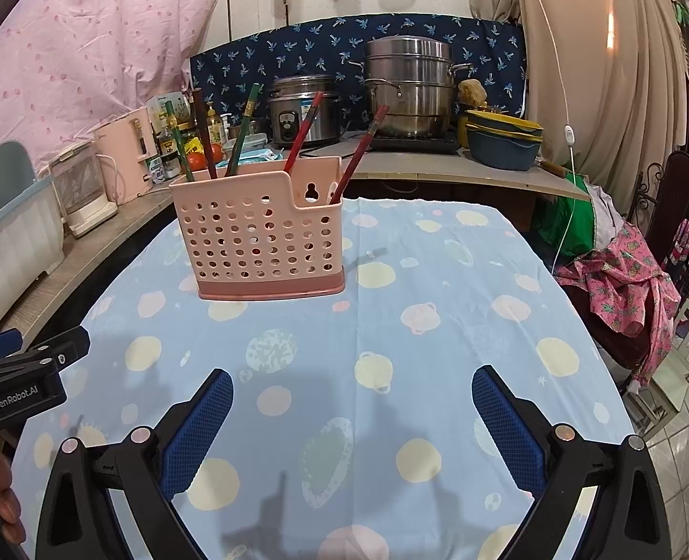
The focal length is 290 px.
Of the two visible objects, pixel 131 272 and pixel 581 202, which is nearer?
pixel 131 272

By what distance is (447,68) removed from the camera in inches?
26.44

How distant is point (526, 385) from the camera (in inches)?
8.66

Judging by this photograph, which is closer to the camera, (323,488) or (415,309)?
(323,488)

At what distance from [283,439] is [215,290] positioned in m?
0.207

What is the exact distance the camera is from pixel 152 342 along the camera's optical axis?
286 millimetres

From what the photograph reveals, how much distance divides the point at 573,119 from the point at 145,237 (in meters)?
1.447

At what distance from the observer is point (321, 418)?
218mm

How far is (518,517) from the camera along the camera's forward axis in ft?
0.428

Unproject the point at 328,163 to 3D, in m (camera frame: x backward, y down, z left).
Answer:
(-0.319, -0.133, 0.019)

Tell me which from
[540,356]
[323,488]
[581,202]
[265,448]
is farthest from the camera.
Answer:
[581,202]

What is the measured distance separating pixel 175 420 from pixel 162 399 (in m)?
0.211

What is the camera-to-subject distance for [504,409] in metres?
0.080

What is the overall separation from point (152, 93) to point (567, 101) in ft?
5.453

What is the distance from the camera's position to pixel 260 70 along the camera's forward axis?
3.294 ft

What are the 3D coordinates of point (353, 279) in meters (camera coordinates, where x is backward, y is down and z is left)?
(-0.362, -0.001, -0.011)

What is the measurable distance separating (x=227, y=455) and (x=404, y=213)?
0.458m

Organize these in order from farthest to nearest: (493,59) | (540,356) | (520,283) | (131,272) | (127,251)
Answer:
(493,59)
(127,251)
(131,272)
(520,283)
(540,356)

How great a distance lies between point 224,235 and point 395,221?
0.956 feet

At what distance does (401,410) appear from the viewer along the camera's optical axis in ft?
0.716

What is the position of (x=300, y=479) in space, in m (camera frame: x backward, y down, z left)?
(-0.177, 0.143, 0.033)

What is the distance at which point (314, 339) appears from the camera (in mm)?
286

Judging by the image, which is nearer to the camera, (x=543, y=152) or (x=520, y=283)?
(x=520, y=283)
